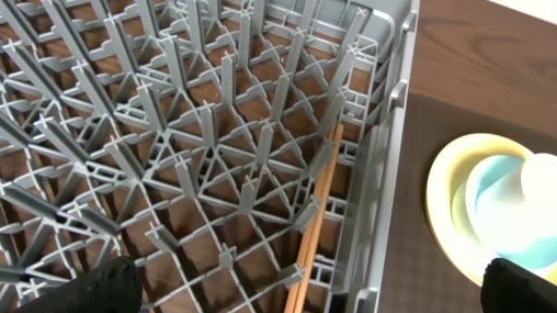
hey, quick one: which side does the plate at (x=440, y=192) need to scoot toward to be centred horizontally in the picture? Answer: left
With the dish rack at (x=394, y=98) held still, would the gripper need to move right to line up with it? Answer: yes
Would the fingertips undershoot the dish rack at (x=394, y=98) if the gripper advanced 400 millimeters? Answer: no
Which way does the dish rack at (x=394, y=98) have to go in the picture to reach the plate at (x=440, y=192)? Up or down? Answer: down
